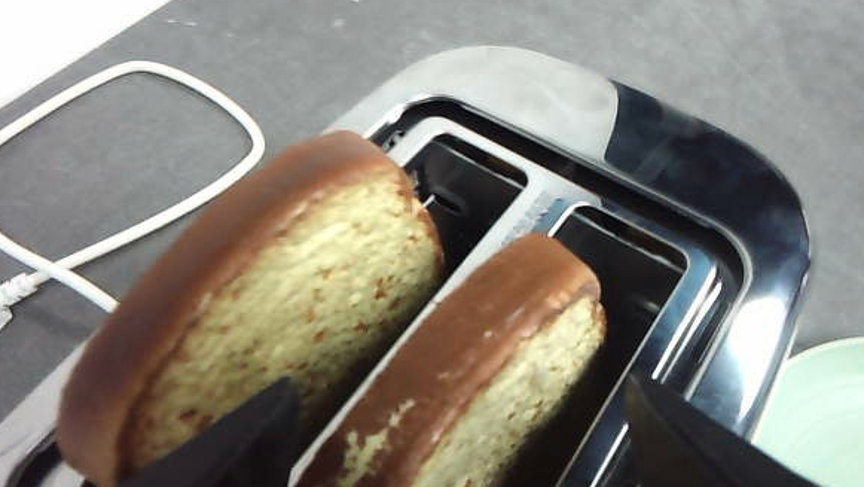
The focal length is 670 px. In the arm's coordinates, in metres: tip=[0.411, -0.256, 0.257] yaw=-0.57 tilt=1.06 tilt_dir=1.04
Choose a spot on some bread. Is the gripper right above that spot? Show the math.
Bread: at (454, 446)
Where the gripper would land: (471, 399)
Error right in the image: about -0.003 m
Error up in the image: about -0.006 m
Image right, in the arm's axes = (cos(yaw), sin(yaw)) = (cos(-0.57), sin(-0.57)) = (0.842, -0.540)
Image up, in the arm's axes = (-sin(yaw), cos(yaw)) = (0.540, 0.842)
Move = error right * image right + error up * image up = -0.003 * (0.842, -0.540) + (-0.006) * (0.540, 0.842) = (-0.006, -0.003) m
New position = tip + move = (0.411, -0.256) + (-0.006, -0.003) = (0.405, -0.259) m
Length of the move = sqrt((-0.006)^2 + (-0.003)^2) = 0.007 m
Lined up (within 0.02 m)? 0.007 < 0.02, so yes
